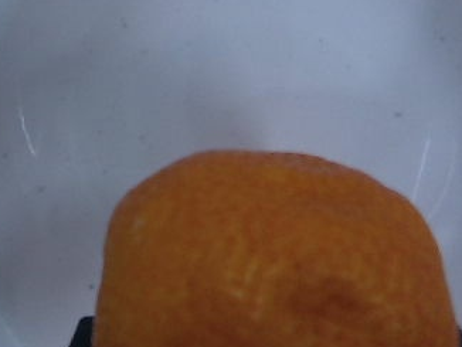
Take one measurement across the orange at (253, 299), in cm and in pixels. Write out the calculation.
Physical size ≈ 6.9 cm
Endpoints: (98, 299), (449, 299)
Size in pixels = 449 - 98 = 351 px
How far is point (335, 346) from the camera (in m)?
0.115
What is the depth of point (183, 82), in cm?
18.3
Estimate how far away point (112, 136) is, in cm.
18.6
